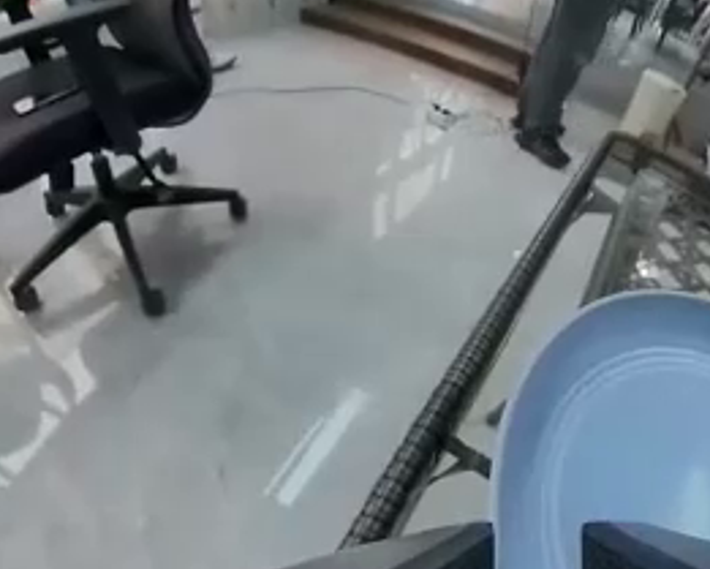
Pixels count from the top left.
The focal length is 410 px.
Between the point at column 433, row 53 and the point at column 537, row 200, the object deeper in the scene is the point at column 433, row 53.
Measured from the camera, the farther of the point at column 542, row 368 and the point at column 499, row 118 is the point at column 499, row 118.
Seen from the camera, the point at column 189, row 164 lies at a depth of 1.5 m.
The additional distance from the camera to the point at column 300, row 80, beyond the point at column 640, row 453, is 1.9 m.
Measured in 3D, the distance from the point at column 300, row 80 to the point at column 433, row 53 is 0.8 m.
The segment joining the point at column 640, row 453 and the point at column 537, row 200 has a length of 1.5 m.
Straight-line distance, the point at column 499, row 118 to the point at column 189, row 164: 1.4 m.
